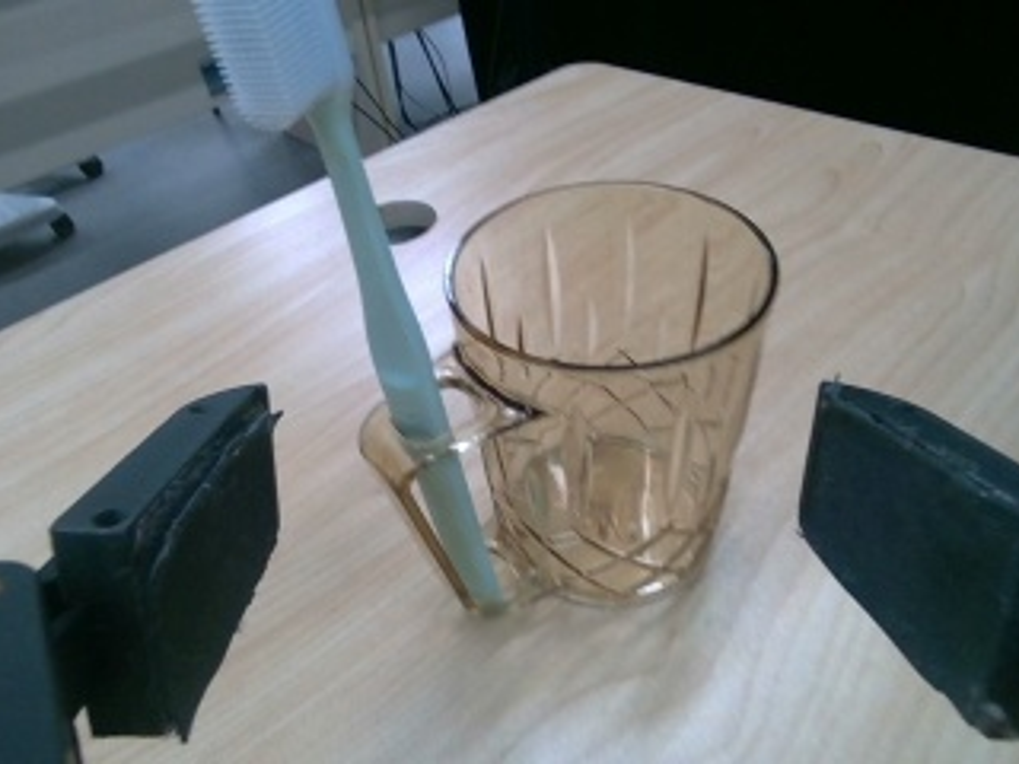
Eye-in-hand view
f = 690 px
<question>How far away from the viewer does the cup sit?</question>
<answer>Somewhere near 14.2 cm.</answer>
<question>If you measured the cup with a tape, what would you get along its longest side?</question>
<answer>I'd say 11.9 cm.</answer>
<question>Would a 15 cm slot accommodate the cup widthwise? (yes/no)</question>
<answer>Yes.</answer>
